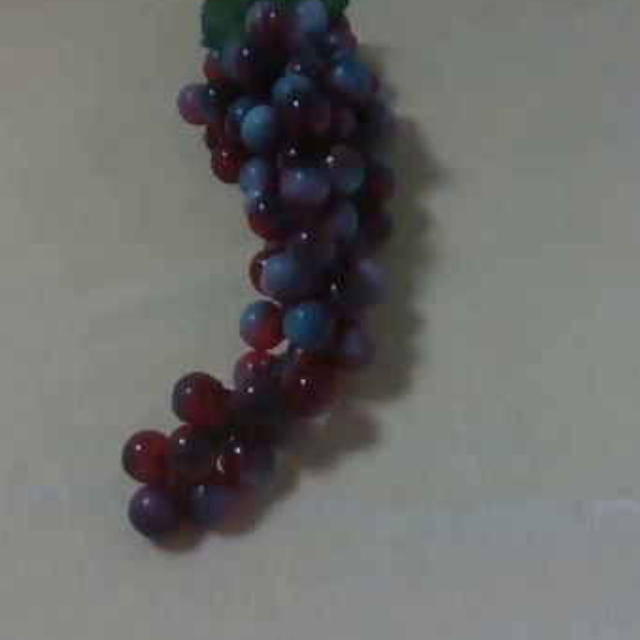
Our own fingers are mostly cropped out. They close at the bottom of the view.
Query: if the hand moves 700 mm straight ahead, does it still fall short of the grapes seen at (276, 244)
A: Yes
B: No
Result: B
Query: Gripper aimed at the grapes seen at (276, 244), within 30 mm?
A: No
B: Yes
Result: A
